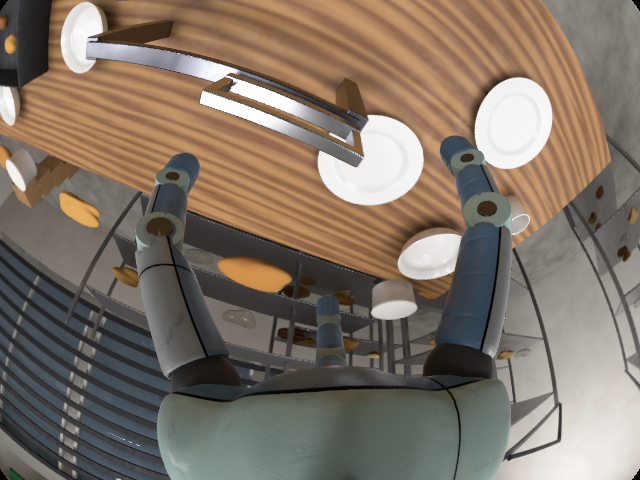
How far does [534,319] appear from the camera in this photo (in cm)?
240.5

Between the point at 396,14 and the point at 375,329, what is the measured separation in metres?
3.83

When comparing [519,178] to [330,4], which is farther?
[519,178]

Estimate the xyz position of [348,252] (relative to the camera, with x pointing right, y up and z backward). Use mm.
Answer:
(102, -45, -842)

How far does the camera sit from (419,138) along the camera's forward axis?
1.604 ft

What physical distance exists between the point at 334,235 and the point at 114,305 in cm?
134.9

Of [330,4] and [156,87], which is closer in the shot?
[330,4]

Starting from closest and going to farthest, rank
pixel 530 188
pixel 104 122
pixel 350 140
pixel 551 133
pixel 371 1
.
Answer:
pixel 350 140 < pixel 371 1 < pixel 551 133 < pixel 104 122 < pixel 530 188

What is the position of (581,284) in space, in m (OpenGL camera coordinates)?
(3.671, -0.625, -1.810)

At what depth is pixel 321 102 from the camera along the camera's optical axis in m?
0.25

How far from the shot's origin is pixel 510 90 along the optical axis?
1.087 ft

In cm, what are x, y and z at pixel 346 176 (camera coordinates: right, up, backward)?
(6.8, 16.2, -58.9)

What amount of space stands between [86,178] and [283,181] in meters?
2.63

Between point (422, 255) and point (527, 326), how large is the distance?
3.50 m

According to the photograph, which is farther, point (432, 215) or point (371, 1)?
point (432, 215)

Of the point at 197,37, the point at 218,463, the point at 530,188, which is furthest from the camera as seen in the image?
the point at 530,188

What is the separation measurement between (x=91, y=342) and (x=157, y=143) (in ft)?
8.86

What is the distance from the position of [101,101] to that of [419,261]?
3.903 ft

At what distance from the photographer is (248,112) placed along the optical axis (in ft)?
0.61

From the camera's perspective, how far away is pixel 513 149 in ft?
1.48

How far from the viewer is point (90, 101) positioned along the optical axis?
0.38m

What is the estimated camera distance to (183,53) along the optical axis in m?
0.19

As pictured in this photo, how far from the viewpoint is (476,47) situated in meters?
0.29
